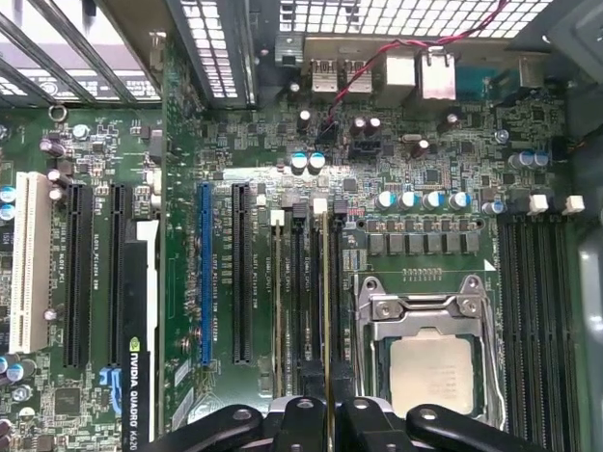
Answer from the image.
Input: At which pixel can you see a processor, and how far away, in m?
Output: [433, 371], 0.19 m
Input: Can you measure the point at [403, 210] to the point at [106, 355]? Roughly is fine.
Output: Roughly 0.17 m.
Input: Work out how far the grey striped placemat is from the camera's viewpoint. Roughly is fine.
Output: No grey striped placemat in this image.
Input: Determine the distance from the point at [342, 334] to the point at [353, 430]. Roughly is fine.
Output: Roughly 0.10 m.
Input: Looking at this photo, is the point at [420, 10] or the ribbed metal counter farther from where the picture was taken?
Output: Ribbed metal counter not visible.
